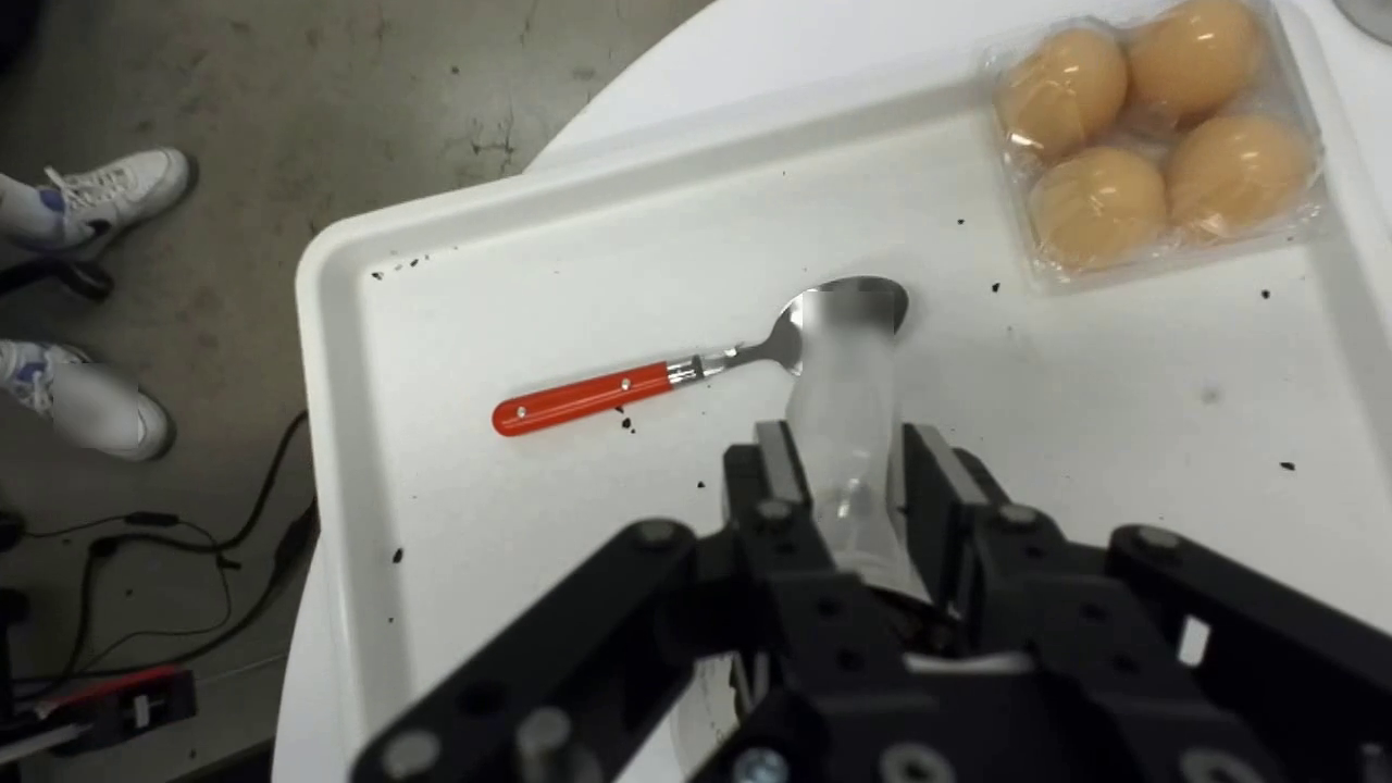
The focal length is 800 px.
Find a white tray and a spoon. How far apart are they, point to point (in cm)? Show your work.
White tray: at (1138, 393), depth ~ 33.3 cm
Spoon: at (534, 411), depth ~ 36.8 cm
Offset in the image plane ~ 25.9 cm
Depth offset = 36.8 - 33.3 = 3.5 cm
Distance = sqrt(offset in the image plane**2 + depth offset**2) = sqrt(25.9**2 + 3.5**2) = 26.1 cm
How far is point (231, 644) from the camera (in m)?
1.270
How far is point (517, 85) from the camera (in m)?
1.310
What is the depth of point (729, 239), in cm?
37.4
